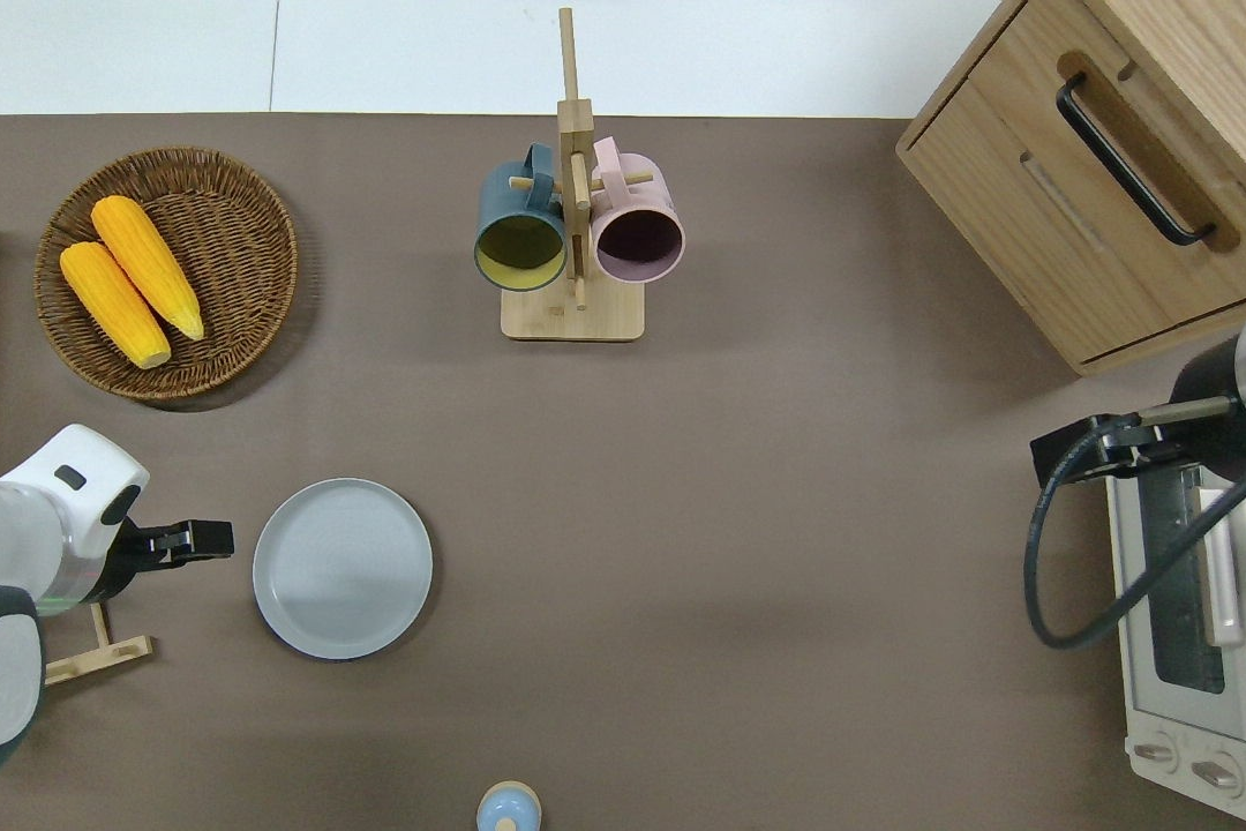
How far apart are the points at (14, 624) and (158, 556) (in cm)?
17.9
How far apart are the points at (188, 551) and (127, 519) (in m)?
0.049
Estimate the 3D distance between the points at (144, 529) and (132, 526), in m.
0.041
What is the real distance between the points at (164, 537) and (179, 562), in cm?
3.8
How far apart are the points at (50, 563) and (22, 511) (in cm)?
3.7
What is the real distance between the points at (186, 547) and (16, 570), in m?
0.149
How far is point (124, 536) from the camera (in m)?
0.590
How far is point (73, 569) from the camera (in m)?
0.523
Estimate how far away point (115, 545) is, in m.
0.577
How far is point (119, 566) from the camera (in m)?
0.582
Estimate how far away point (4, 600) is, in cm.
44.8
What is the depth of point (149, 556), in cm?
62.1
